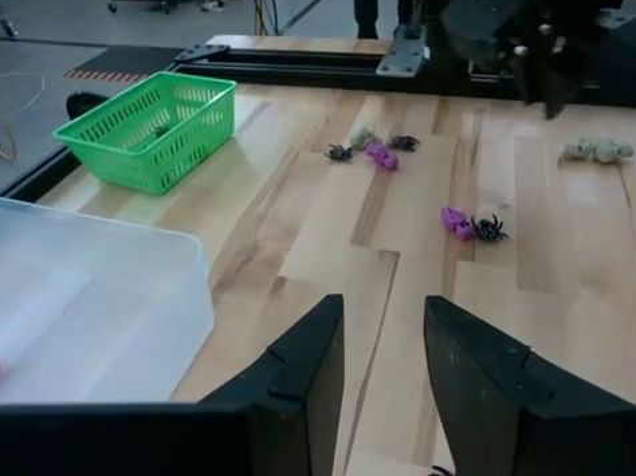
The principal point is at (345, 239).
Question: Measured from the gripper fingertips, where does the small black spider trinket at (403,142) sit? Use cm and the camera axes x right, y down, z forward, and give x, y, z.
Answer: (4.9, -11.9, 34.3)

